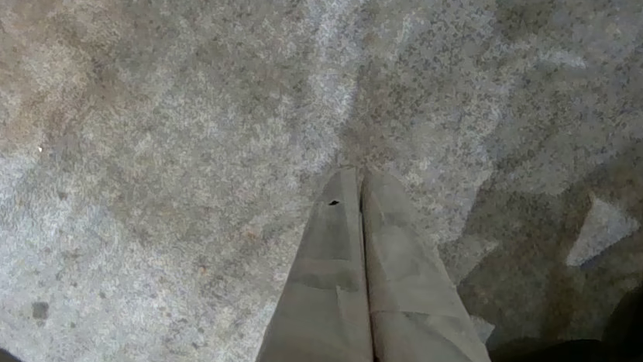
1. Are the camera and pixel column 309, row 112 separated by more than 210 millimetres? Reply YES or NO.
YES
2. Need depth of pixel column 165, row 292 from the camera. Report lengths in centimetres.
50.7
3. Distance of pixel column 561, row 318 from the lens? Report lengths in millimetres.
504
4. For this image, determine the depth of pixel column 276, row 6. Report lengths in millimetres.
437
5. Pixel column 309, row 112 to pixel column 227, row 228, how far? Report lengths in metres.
0.139
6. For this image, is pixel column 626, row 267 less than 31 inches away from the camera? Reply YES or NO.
YES
